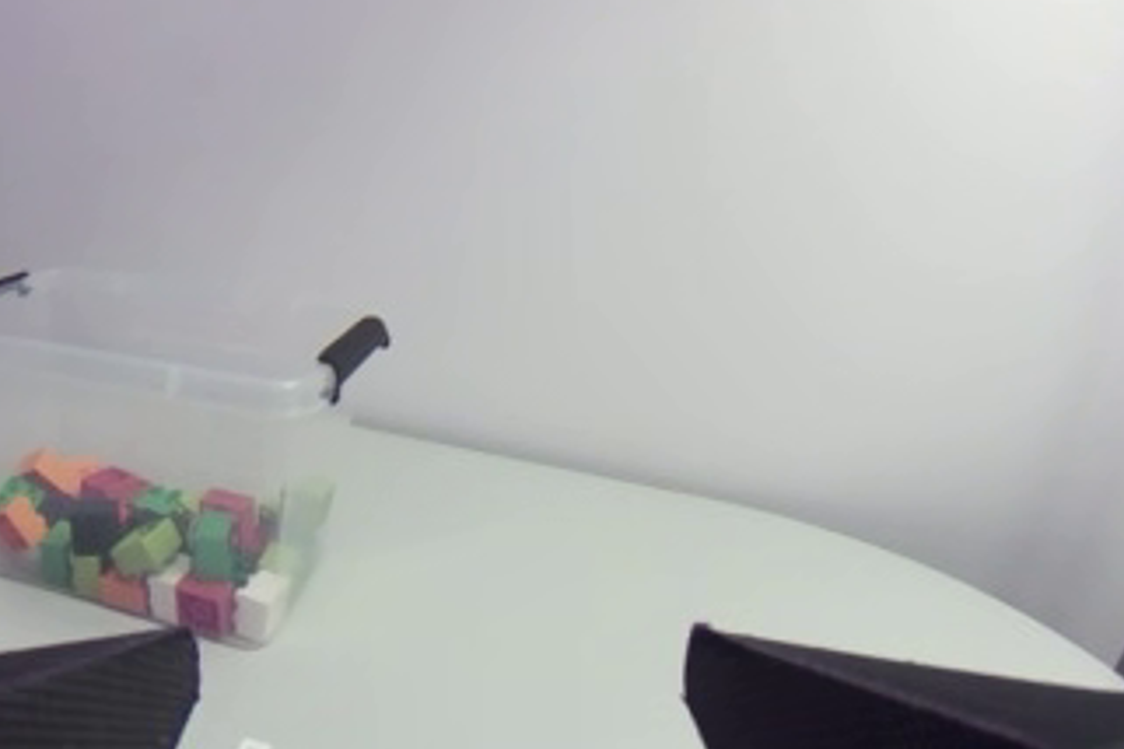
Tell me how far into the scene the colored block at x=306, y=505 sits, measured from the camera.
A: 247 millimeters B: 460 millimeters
B
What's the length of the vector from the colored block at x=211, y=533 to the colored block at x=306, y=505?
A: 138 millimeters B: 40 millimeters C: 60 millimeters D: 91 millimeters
C
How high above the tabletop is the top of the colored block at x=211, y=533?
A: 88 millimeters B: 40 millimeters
A
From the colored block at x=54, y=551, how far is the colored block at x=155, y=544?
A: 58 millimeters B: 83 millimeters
B
